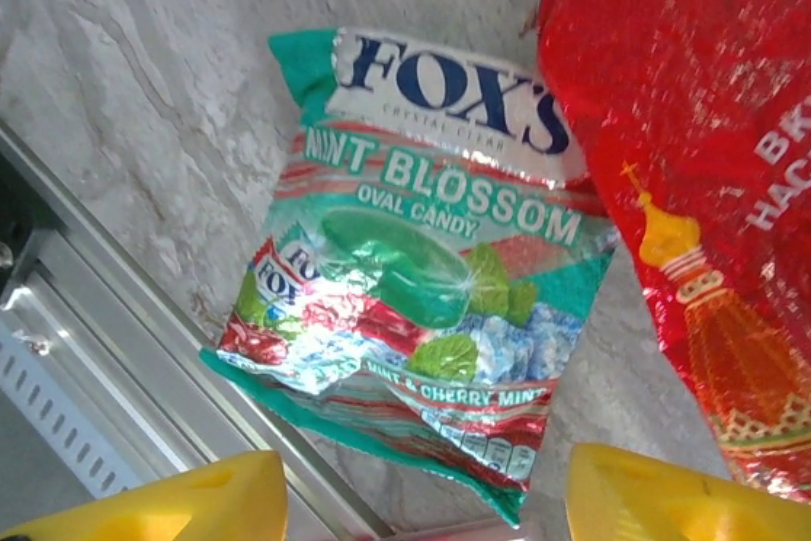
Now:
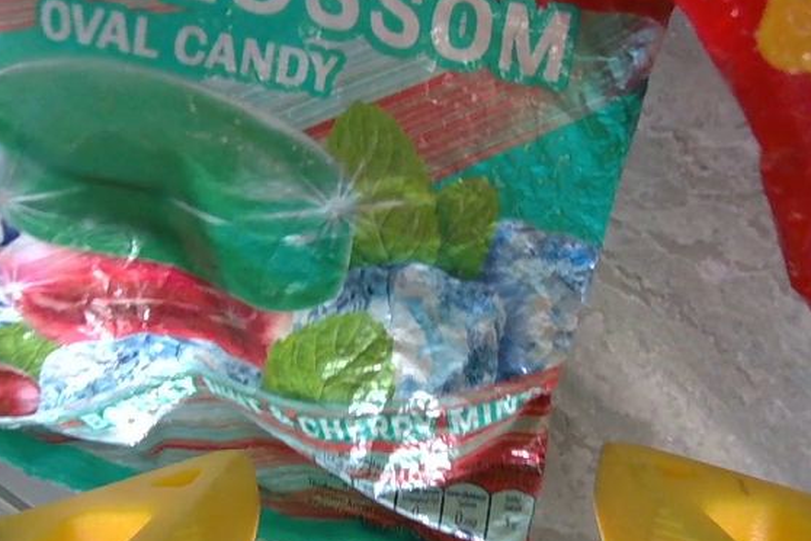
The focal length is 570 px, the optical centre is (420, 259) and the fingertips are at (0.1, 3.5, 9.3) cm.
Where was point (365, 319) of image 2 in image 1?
[467, 338]
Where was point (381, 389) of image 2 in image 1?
[468, 375]
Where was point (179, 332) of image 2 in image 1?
[367, 333]
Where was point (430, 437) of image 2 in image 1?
[487, 405]
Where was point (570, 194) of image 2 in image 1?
[570, 295]
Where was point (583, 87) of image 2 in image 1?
[582, 249]
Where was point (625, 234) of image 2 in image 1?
[603, 319]
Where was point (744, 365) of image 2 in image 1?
[664, 402]
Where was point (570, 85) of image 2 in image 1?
[576, 247]
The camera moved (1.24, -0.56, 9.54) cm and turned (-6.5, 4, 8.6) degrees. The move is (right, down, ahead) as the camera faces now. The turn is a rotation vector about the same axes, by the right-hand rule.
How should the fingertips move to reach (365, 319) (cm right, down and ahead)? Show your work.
In image 1: (467, 338)
Lens distortion: small
Corrected for the turn = (467, 338) rotated by (6.5, -4, -8.6) degrees = (433, 268)
Disparity in x = 433 - 365 = 68 px
Pixels from centre = 433 - 420 = 13 px
Depth = (focal length · move right - pixels from centre · move ahead) / disparity = (570 · 1.24 - 13 · 9.54) / 68 = (706.8 - 124.02) / 68 = 582.78 / 68 = 8.6 cm
Right of the camera = (x - centre x) · depth / focal length = (365 - 420) · 8.6 / 570 = -0.8 cm
Down from the camera = (y - centre y) · depth / focal length = (319 - 259) · 8.6 / 570 = 0.9 cm
Offset = (right, down, depth) - fingertips = (-0.8, 0.9, 8.6) - (0.1, 3.5, 9.3) = (-0.9, -2.6, -0.7) cm
Would closing now pinch that exact spot? no
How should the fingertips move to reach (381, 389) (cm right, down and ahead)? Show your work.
In image 1: (468, 375)
Lens distortion: small
Corrected for the turn = (468, 375) rotated by (6.5, -4, -8.6) degrees = (439, 303)
Disparity in y = 303 - 389 = -86 px
Pixels from centre = 303 - 259 = 44 px
Depth = (focal length · move down - pixels from centre · move ahead) / disparity = (570 · (-0.56) - 44 · 9.54) / (-86) = (-319.2 - 419.76) / (-86) = -738.96 / (-86) = 8.6 cm
Right of the camera = (x - centre x) · depth / focal length = (381 - 420) · 8.6 / 570 = -0.6 cm
Down from the camera = (y - centre y) · depth / focal length = (389 - 259) · 8.6 / 570 = 2.0 cm
Offset = (right, down, depth) - fingertips = (-0.6, 2.0, 8.6) - (0.1, 3.5, 9.3) = (-0.7, -1.5, -0.7) cm
Would closing now pinch that exact spot? maybe
